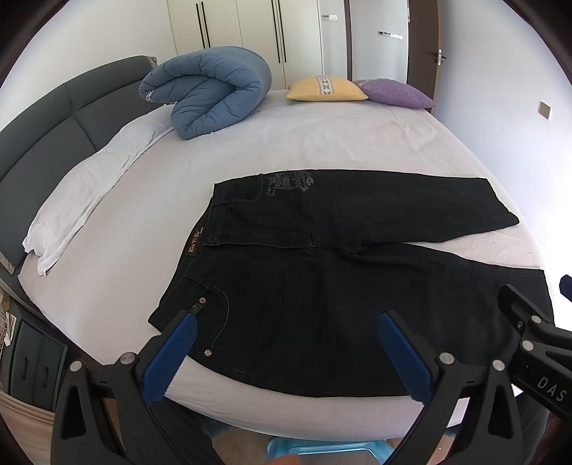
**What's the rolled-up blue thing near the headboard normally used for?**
It's a quilt, used to keep someone warm in bed.

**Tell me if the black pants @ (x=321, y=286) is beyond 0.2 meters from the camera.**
yes

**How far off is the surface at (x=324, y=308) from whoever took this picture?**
0.295 meters

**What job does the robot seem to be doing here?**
Folding clothes

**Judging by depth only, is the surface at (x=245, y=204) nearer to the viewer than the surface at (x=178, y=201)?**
yes

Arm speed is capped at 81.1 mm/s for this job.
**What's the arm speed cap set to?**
81.1 mm/s

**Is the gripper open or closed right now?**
Open

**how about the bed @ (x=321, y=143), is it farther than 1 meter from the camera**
no

